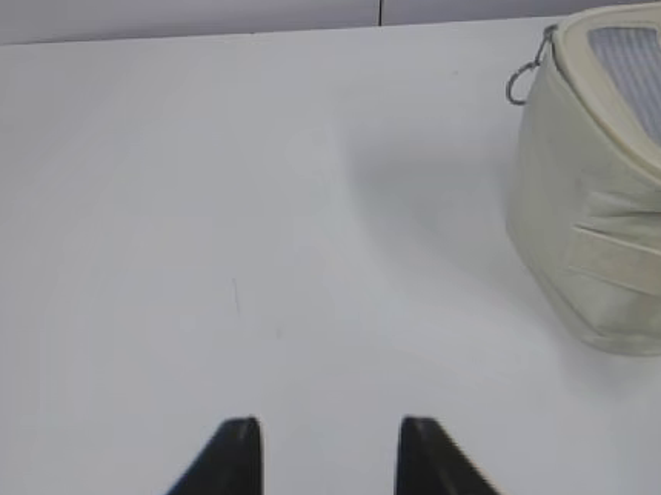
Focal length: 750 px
which of the surface at (177, 112) and the surface at (544, 429) does the camera see from farther away
surface at (177, 112)
Give me the depth of the surface at (97, 186). Use cm. A rough figure will do. Digits only.
56
Need depth of the surface at (354, 151) from the camera. Use cm. A rough figure will do. Digits only.
59
